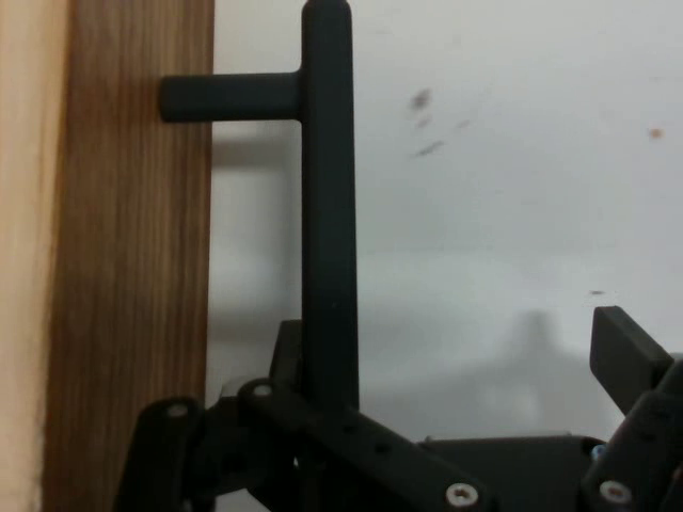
black bar handle (x, y)	(x=328, y=214)
